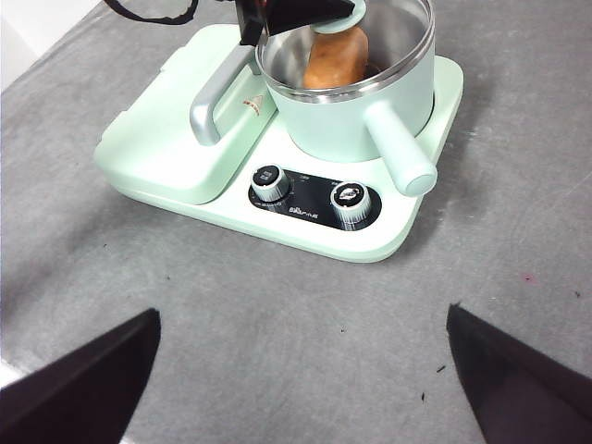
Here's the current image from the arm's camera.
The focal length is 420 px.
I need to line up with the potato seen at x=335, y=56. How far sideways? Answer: About 1.1in to the right.
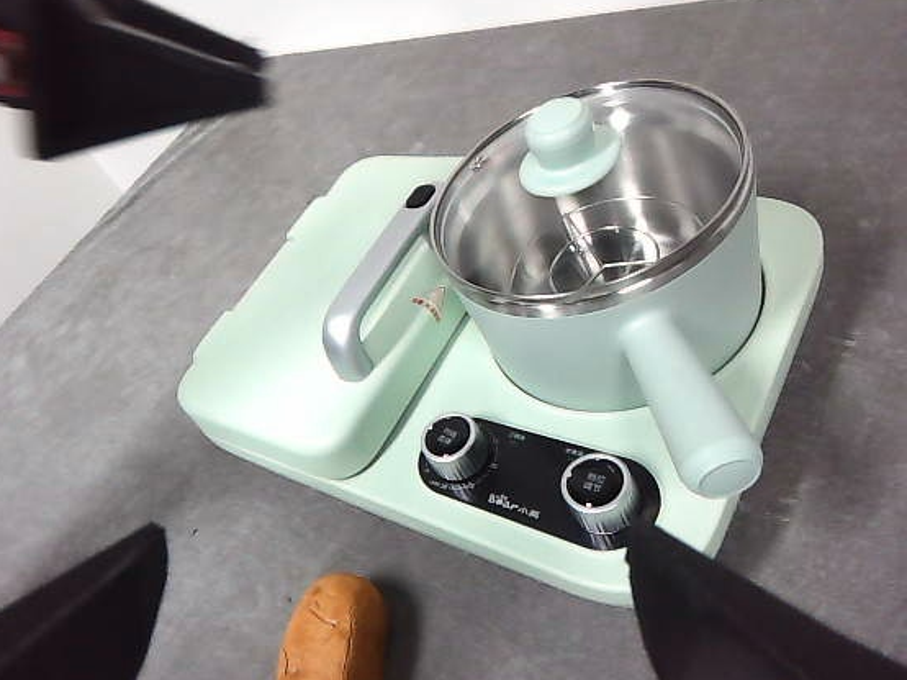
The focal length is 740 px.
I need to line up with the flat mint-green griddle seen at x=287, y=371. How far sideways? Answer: About 2.7in to the left.
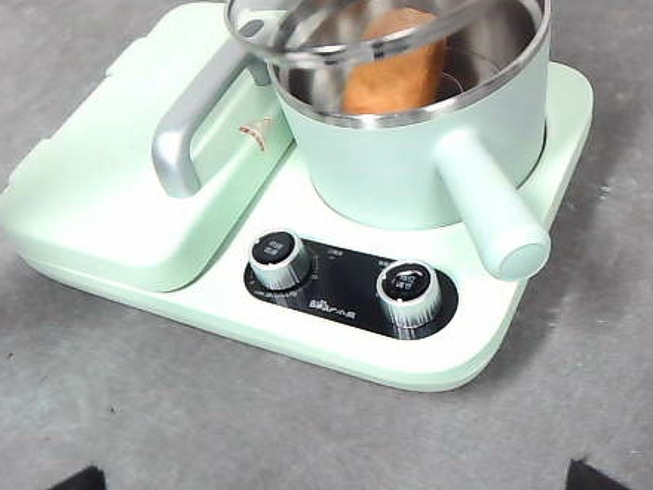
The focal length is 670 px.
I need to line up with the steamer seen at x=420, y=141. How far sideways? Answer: About 1.7in to the right.
